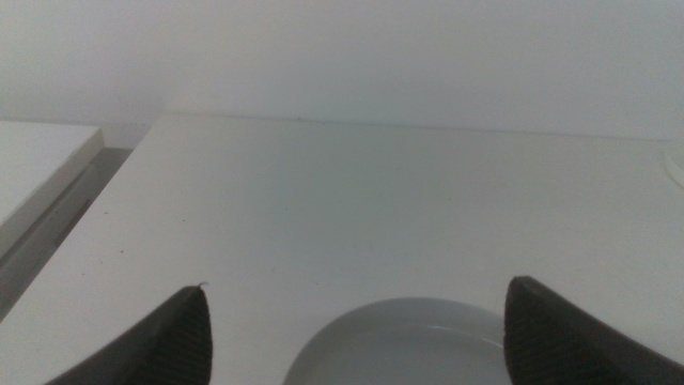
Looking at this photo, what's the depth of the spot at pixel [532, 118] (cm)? 63.9
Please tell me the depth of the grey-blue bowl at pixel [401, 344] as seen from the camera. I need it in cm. 32.3
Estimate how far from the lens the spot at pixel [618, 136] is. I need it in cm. 65.5
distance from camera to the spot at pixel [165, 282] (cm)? 36.3
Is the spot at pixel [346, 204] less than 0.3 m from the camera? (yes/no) no
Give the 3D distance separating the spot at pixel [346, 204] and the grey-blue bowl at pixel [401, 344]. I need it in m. 0.174
